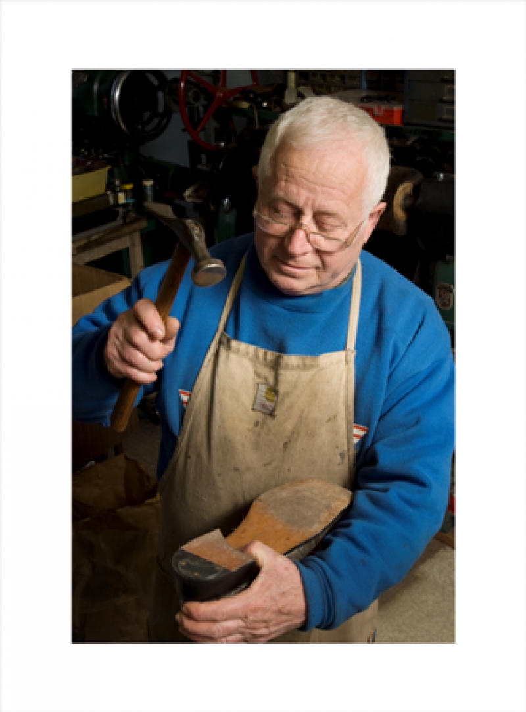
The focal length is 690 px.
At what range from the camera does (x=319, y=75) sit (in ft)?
9.09

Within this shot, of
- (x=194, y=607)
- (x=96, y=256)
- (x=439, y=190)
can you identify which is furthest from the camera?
(x=96, y=256)

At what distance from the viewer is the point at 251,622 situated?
98 cm

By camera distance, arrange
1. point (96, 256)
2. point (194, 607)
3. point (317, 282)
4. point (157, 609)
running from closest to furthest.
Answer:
point (194, 607)
point (317, 282)
point (157, 609)
point (96, 256)

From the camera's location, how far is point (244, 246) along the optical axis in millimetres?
1324

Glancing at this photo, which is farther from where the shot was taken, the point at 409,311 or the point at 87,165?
the point at 87,165

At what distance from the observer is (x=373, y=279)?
1245 mm

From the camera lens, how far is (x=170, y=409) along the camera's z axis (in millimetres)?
1279

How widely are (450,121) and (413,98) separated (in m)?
0.18

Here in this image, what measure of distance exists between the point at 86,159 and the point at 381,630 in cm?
217

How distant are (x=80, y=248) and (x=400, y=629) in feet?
5.83

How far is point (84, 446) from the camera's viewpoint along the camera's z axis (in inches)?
86.4

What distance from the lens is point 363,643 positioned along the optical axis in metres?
1.40

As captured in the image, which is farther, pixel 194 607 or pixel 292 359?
pixel 292 359

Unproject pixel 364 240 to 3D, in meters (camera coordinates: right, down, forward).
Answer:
(0.17, -0.20, 1.18)

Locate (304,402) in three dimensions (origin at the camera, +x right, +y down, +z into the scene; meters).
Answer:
(0.07, 0.08, 1.17)

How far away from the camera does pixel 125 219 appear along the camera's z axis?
2.82 metres

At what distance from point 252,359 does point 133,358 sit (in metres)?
0.24

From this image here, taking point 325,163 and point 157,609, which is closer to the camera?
point 325,163

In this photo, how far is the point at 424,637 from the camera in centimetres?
227

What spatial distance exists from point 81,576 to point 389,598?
3.60 feet

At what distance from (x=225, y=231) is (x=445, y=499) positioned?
174 centimetres

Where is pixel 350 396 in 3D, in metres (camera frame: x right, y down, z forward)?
(0.15, 0.07, 1.18)
